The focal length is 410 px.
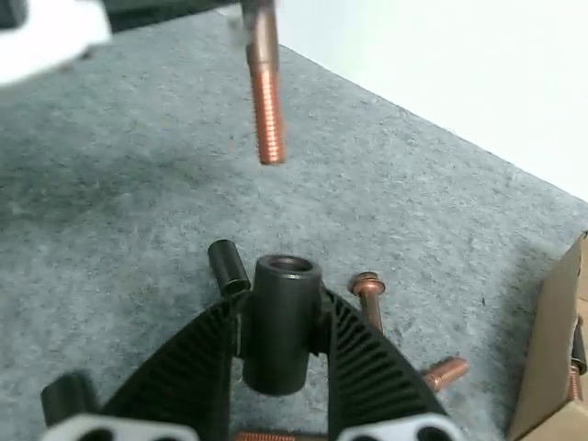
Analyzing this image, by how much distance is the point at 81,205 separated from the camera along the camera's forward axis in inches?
10.67

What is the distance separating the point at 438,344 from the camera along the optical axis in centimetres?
24.5

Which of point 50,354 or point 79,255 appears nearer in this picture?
point 50,354

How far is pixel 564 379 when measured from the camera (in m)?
0.186

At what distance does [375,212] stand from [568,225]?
0.183 metres

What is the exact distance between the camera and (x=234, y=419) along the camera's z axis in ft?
0.629

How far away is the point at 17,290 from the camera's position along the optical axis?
21.8 centimetres

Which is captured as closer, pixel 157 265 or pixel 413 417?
pixel 413 417

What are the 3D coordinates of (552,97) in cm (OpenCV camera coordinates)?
(23.2, -11.6, 39.0)

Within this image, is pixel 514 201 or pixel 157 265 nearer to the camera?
pixel 157 265

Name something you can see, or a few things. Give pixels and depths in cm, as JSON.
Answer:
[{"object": "black sleeve", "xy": [277, 335], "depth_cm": 11.4}, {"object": "spare sleeve", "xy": [228, 266], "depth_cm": 24.2}, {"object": "copper bolt", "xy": [267, 102], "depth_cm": 13.7}]

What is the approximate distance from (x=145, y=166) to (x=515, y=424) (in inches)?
11.30

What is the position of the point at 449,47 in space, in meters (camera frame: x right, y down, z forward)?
(0.149, -0.179, 0.428)

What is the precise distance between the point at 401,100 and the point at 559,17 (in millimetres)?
170

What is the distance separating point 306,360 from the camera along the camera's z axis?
0.122m

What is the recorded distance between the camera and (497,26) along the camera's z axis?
0.392 m

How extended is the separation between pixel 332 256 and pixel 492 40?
0.282 metres

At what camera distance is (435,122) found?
47.1cm
